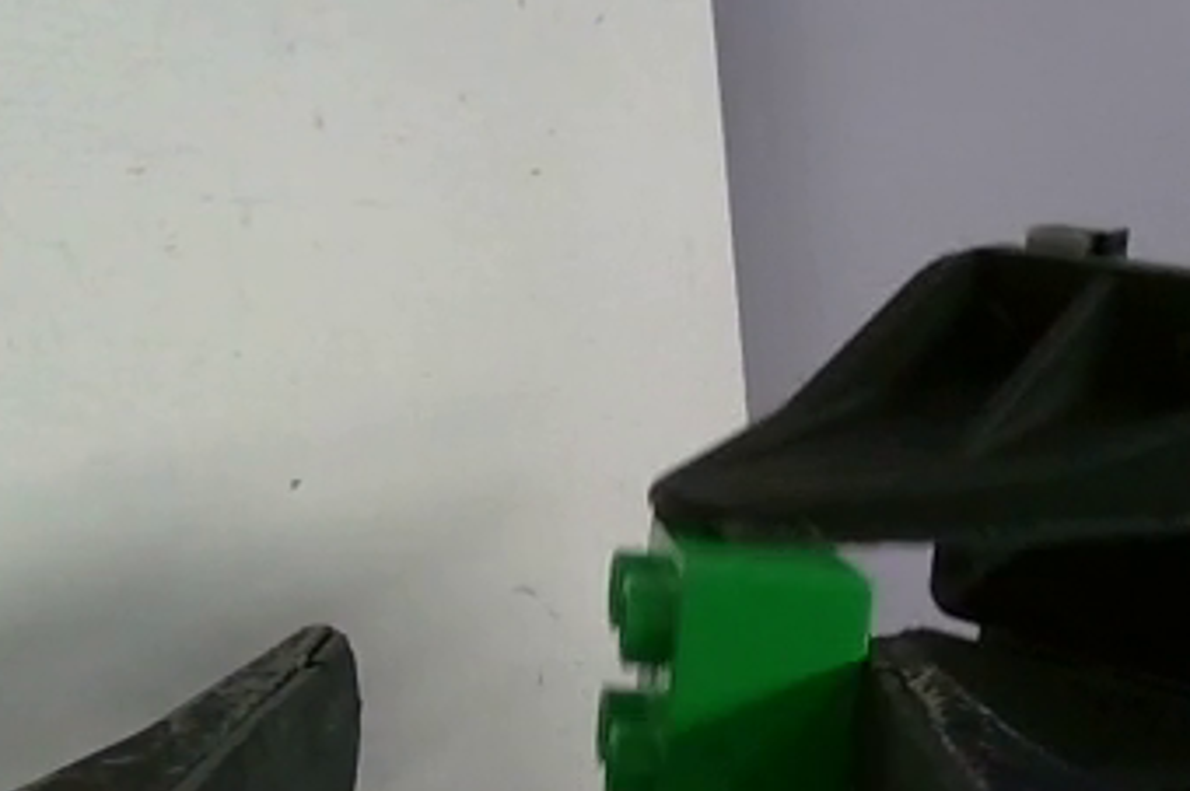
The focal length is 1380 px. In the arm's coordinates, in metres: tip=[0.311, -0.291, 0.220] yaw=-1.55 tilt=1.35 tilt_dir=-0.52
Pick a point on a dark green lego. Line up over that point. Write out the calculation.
Dark green lego: at (726, 747)
Where the gripper would land: (600, 661)
Gap right in the picture ≈ -0.005 m (measured in the arm's xy plane; from this camera angle, the point appears right of the landing spot)
Gap up in the picture ≈ -0.009 m
Picture right, in the arm's axes = (cos(yaw), sin(yaw)) = (cos(-1.55), sin(-1.55)) = (0.021, -1.000)
Picture up, in the arm's axes = (-sin(yaw), cos(yaw)) = (1.000, 0.021)
Move = gap right × picture right + gap up × picture up = -0.005 × (0.021, -1.000) + (-0.009) × (1.000, 0.021) = (-0.009, 0.005) m
New position = tip + move = (0.311, -0.291) + (-0.009, 0.005) = (0.302, -0.286) m
Distance to move = √((-0.009)² + 0.005²) = 0.010 m
Lined up before moving (within 0.02 m)? 0.010 < 0.02, so yes
